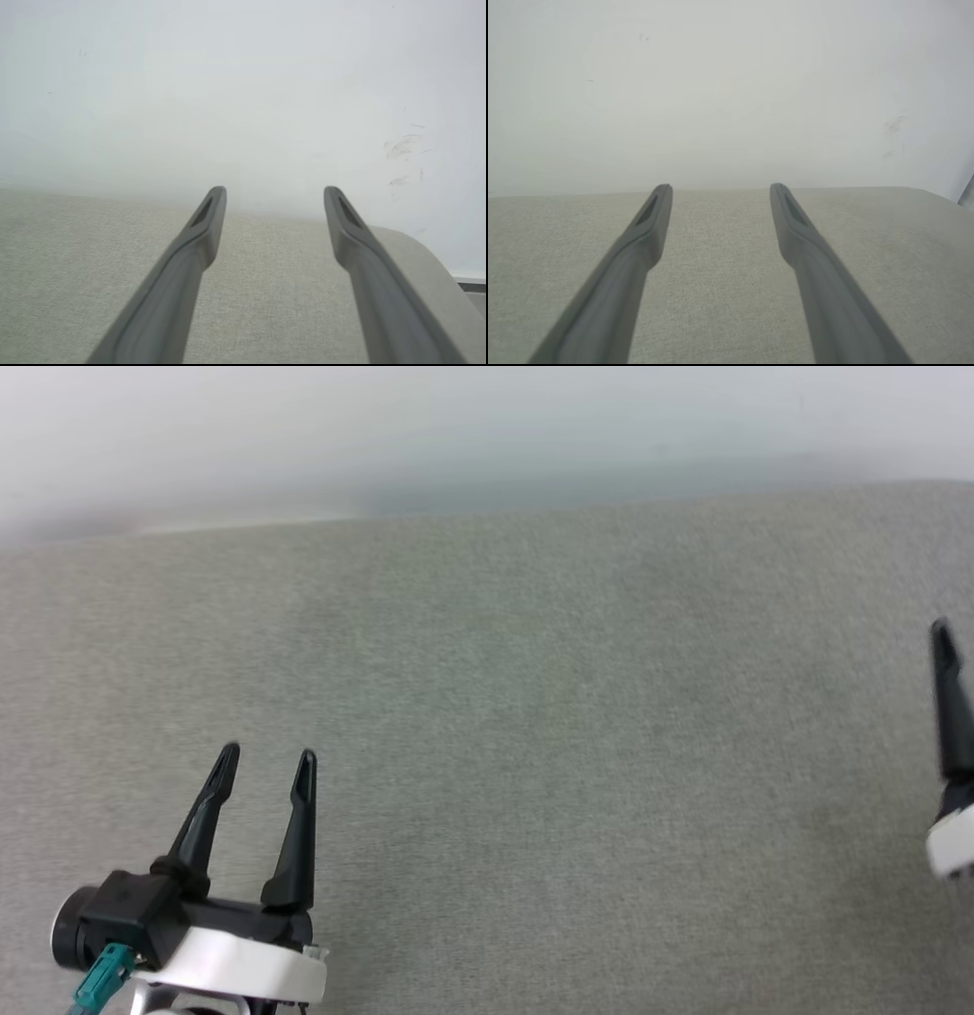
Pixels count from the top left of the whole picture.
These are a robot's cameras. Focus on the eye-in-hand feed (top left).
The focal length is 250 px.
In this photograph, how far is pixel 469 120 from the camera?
1.611ft

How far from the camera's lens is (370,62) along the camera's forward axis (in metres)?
0.48

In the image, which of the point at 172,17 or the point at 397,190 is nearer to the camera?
the point at 172,17

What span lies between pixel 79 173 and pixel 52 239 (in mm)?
372

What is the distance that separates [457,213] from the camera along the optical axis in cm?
59.2

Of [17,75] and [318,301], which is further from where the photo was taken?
[17,75]

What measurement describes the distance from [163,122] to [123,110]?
0.320 ft

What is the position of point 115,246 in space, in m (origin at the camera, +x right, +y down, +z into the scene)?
(-0.180, 0.091, 0.371)

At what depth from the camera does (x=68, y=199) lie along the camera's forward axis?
0.50 meters

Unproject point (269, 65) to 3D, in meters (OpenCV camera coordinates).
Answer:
(0.055, -0.246, 0.512)

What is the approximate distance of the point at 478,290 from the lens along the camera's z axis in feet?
2.28

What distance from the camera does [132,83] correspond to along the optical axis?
57.2 cm

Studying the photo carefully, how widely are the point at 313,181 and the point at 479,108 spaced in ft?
1.32

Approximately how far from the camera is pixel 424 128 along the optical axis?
0.52m

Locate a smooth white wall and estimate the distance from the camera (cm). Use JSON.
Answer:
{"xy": [252, 75], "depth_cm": 52.7}

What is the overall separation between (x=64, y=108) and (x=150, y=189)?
0.27 metres

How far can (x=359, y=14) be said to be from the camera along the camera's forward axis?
1.467ft

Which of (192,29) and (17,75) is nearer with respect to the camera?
(192,29)
